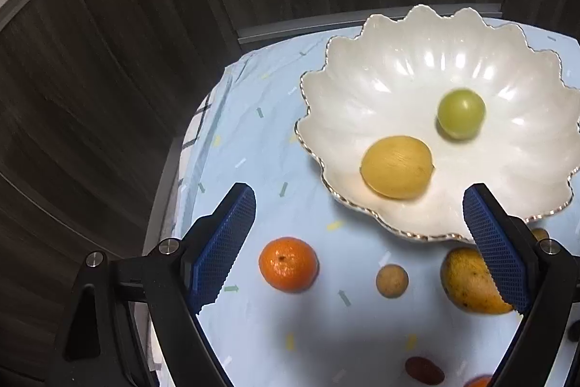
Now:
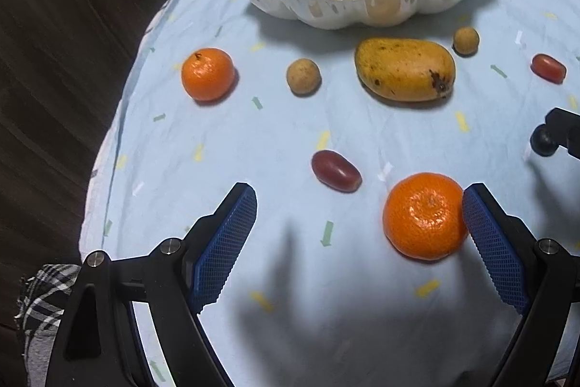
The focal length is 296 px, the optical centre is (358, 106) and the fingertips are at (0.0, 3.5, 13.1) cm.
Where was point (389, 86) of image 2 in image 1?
[475, 309]
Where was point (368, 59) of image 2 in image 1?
[460, 284]
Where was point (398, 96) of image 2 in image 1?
[480, 313]
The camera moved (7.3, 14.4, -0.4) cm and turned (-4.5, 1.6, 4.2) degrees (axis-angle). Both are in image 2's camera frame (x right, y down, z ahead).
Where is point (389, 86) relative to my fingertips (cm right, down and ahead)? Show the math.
Same point in image 1: (475, 309)
Lens distortion: too large to triangulate
Estimated depth ≈ 18.9 cm
Right of the camera = (x - centre x) × depth / focal length = (389 - 358) × 18.9 / 296 = 2.0 cm
Down from the camera = (y - centre y) × depth / focal length = (86 - 106) × 18.9 / 296 = -1.3 cm
Offset = (right, down, depth) - fingertips = (2.0, -1.3, 18.9) - (0.0, 3.5, 13.1) = (2.0, -4.8, 5.8) cm
Between the fingers? no
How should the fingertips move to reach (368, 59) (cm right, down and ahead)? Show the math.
Same point in image 1: (460, 284)
Lens distortion: too large to triangulate
Estimated depth ≈ 19.9 cm
Right of the camera = (x - centre x) × depth / focal length = (368 - 358) × 19.9 / 296 = 0.7 cm
Down from the camera = (y - centre y) × depth / focal length = (59 - 106) × 19.9 / 296 = -3.2 cm
Offset = (right, down, depth) - fingertips = (0.7, -3.2, 19.9) - (0.0, 3.5, 13.1) = (0.7, -6.7, 6.8) cm
Between the fingers? no
